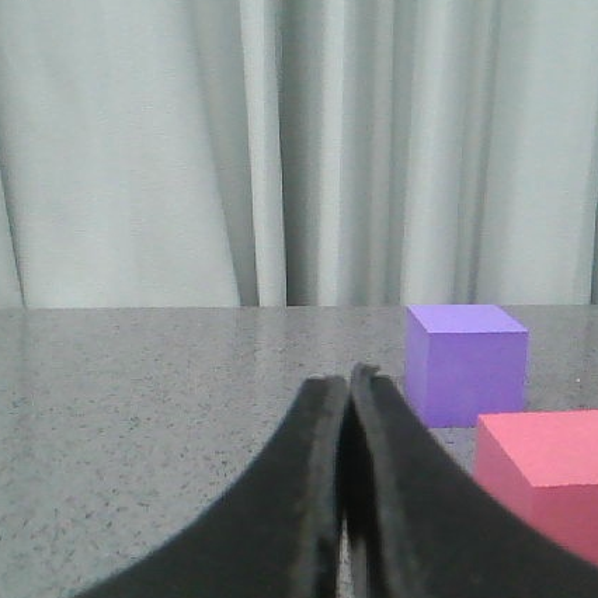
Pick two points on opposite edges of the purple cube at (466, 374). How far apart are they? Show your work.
True size ≈ 7.8 cm
Edges: (466, 305), (466, 426)
Size in the image = 426 - 305 = 121 px
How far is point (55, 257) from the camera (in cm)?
64.6
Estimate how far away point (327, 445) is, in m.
0.093
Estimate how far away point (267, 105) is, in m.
0.626
